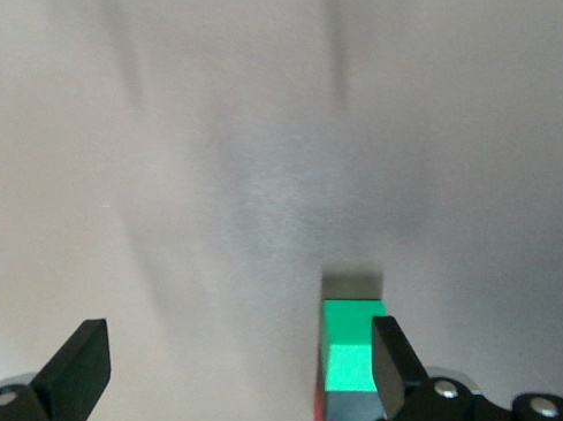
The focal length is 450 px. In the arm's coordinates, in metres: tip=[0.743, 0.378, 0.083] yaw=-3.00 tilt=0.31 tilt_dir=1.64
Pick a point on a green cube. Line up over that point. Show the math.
Green cube: pixel (350, 357)
Going straight down, the gripper lands at: (251, 209)
Offset right in the image ≈ 0.052 m
Offset up in the image ≈ -0.067 m
Image right, in the arm's axes = (cos(yaw), sin(yaw)) = (cos(-3.00), sin(-3.00)) = (-0.990, -0.141)
Image up, in the arm's axes = (-sin(yaw), cos(yaw)) = (0.141, -0.990)
Move = offset right * image right + offset up * image up = 0.052 * (-0.990, -0.141) + (-0.067) * (0.141, -0.990) = (-0.061, 0.059) m
Target = tip + move = (0.743, 0.378) + (-0.061, 0.059) = (0.682, 0.437) m
Distance to move = sqrt((-0.061)^2 + 0.059^2) = 0.085 m
Lined up before moving (within 0.02 m)? 0.085 >= 0.02, so no
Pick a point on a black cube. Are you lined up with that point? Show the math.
Black cube: pixel (350, 413)
Going straight down, the gripper lands at: (251, 209)
Offset right in the image ≈ 0.059 m
Offset up in the image ≈ -0.132 m
Image right, in the arm's axes = (cos(yaw), sin(yaw)) = (cos(-3.00), sin(-3.00)) = (-0.990, -0.141)
Image up, in the arm's axes = (-sin(yaw), cos(yaw)) = (0.141, -0.990)
Move = offset right * image right + offset up * image up = 0.059 * (-0.990, -0.141) + (-0.132) * (0.141, -0.990) = (-0.077, 0.122) m
Target = tip + move = (0.743, 0.378) + (-0.077, 0.122) = (0.666, 0.500) m
Distance to move = sqrt((-0.077)^2 + 0.122^2) = 0.144 m
Lined up (within 0.02 m)? 0.144 >= 0.02, so no
